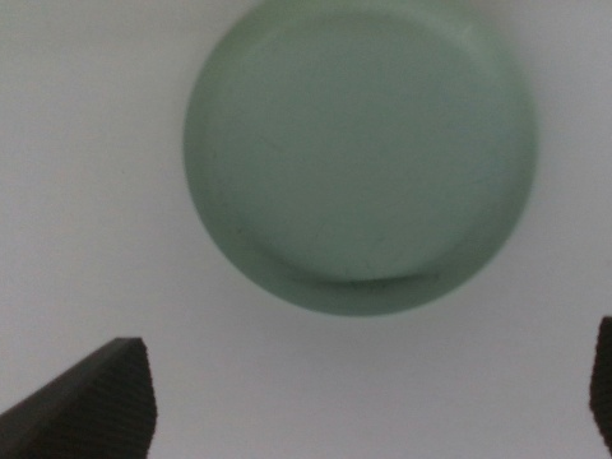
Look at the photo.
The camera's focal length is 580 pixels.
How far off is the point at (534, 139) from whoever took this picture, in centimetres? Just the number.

30.7

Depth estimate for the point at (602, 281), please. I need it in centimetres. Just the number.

29.7

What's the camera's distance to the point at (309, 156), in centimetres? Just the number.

31.7

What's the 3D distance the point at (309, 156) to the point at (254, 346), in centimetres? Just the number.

10.8

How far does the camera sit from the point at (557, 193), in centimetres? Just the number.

30.5

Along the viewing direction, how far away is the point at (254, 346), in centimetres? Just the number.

31.7

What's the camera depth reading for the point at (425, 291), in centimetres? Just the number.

30.4

